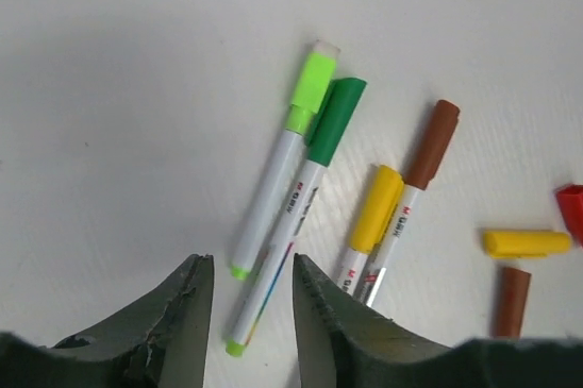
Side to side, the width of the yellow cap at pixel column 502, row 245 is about 1.3 centimetres.
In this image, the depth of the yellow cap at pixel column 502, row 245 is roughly 20.0 centimetres.
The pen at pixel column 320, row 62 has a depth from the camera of 17.9 centimetres.
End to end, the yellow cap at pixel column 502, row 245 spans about 4.3 centimetres.
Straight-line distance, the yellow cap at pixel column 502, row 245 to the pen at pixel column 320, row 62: 12.4 centimetres.
